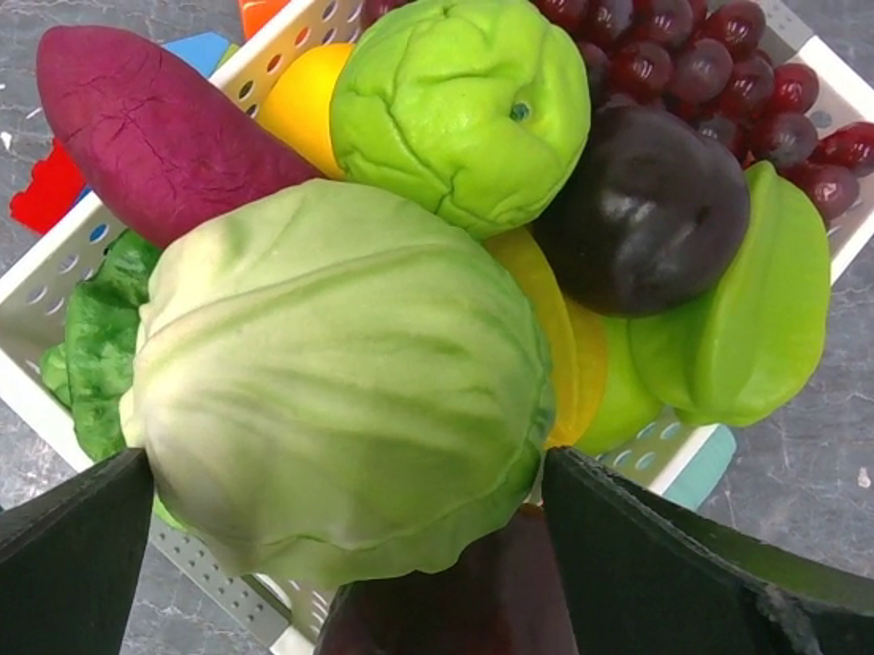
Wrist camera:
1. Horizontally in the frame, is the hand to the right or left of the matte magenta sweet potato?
Right.
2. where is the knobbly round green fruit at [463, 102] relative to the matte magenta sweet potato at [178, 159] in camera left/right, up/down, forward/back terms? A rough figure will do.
Right by 7 cm, up by 0 cm and back by 3 cm.
